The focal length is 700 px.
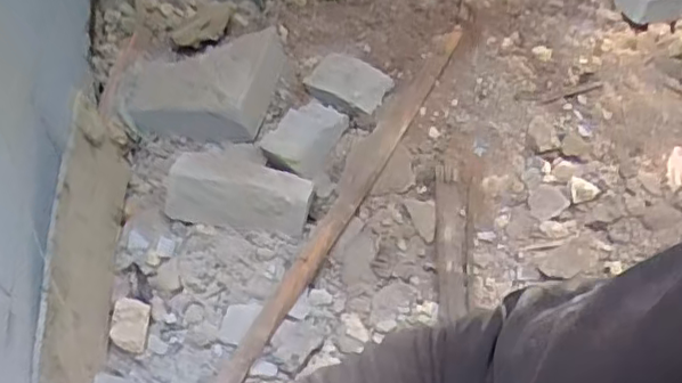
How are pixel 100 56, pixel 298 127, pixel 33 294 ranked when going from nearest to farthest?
1. pixel 33 294
2. pixel 298 127
3. pixel 100 56

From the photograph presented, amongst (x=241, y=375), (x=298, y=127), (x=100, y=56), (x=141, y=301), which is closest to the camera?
(x=241, y=375)

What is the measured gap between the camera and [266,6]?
131.8 cm

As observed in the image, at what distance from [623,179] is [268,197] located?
503mm

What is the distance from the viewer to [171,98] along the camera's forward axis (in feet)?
4.040

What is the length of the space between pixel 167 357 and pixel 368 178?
14.46 inches

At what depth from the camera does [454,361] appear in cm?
31.6

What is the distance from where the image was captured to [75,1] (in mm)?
1249

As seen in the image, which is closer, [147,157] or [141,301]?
[141,301]

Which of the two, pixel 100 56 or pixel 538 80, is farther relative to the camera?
pixel 100 56

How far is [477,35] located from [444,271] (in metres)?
0.406

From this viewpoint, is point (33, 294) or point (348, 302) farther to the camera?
point (348, 302)

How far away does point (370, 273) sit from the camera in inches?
38.05

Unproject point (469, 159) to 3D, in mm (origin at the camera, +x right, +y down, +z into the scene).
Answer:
(180, -46, 985)

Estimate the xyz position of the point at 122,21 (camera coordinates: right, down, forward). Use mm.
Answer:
(-438, -342, 1406)

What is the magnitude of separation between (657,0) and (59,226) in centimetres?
92.7

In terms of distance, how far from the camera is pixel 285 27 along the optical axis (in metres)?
1.225

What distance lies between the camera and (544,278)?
93.8 centimetres

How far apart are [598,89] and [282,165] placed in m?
0.481

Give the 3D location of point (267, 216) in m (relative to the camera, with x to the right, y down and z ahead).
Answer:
(-0.105, 0.035, 0.999)

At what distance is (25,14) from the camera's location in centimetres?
122.3

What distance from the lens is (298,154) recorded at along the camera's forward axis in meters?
1.024

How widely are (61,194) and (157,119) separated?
1.015 ft
